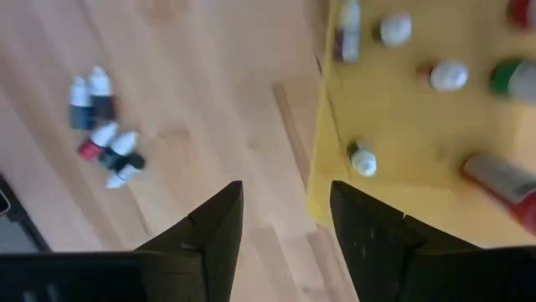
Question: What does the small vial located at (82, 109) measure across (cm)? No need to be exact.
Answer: 2

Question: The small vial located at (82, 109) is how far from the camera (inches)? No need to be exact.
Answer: 10

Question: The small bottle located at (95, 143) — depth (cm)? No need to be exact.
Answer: 26

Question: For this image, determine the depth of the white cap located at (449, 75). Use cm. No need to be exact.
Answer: 18

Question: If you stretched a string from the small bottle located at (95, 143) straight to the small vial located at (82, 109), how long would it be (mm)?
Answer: 32

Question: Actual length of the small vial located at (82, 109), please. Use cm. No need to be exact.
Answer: 5

